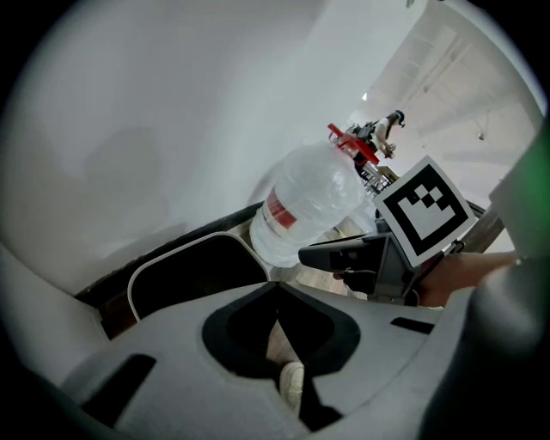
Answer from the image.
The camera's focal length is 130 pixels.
Question: How far do you reckon the surface at column 250, row 289 is from the surface at column 301, row 209? [mm] Format: JSON
Answer: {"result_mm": 300}

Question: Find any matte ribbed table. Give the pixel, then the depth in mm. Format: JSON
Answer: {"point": null, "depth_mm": null}

Question: how far away is the container at column 193, row 269 from the surface at column 216, row 167
[mm] Format: JSON
Answer: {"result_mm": 231}

